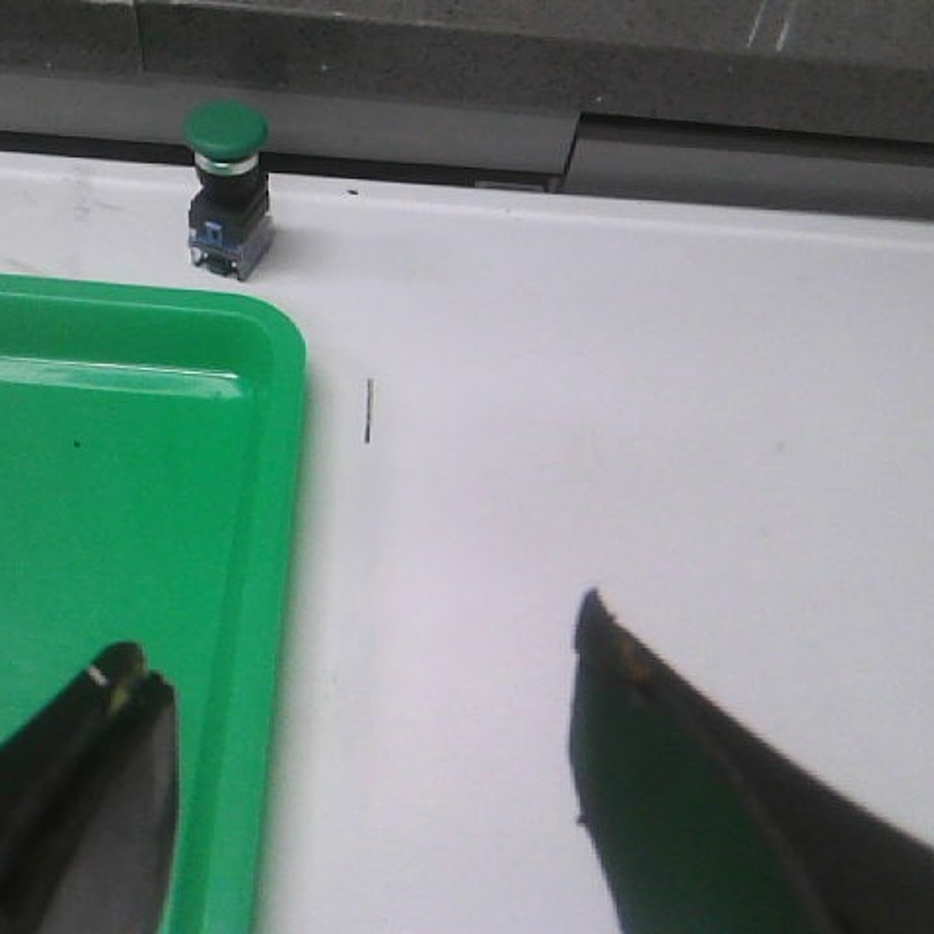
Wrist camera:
1. To separate the green button at <226, 131> from the gripper, is it good advice to move the green button at <226, 131> toward the camera image's right?
No
2. Sliding the green button at <226, 131> straight sideways out of the frame, which way is the longer trip, left or right?
Right
